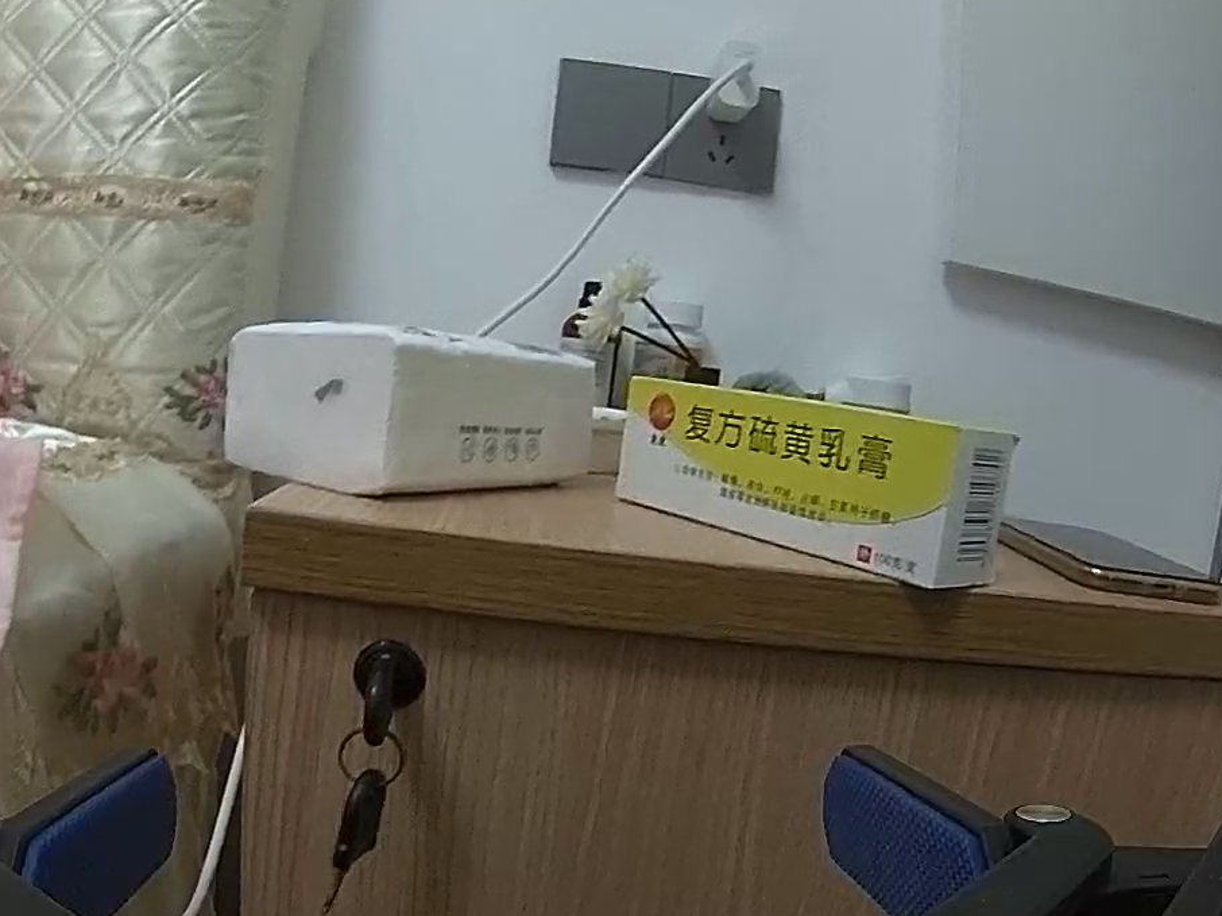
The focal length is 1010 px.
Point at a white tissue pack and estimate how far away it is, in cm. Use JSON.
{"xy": [409, 426], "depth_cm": 34.0}
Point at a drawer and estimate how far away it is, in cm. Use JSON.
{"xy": [712, 777], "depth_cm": 31.9}
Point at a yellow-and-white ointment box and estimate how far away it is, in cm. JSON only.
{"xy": [820, 478], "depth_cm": 32.5}
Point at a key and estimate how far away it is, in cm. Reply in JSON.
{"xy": [385, 683], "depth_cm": 28.3}
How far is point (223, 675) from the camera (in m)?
0.53
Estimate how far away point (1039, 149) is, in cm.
68.4
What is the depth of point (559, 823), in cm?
32.2
